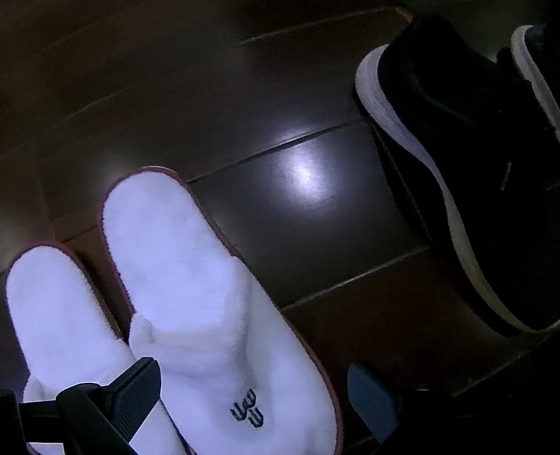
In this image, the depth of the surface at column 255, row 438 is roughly 23.1 cm.
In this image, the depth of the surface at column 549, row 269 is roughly 24.8 cm.
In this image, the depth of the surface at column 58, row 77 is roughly 34.2 cm.
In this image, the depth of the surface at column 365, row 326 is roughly 27.7 cm.
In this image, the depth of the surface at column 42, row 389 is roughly 24.7 cm.
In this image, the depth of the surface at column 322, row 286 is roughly 28.5 cm.
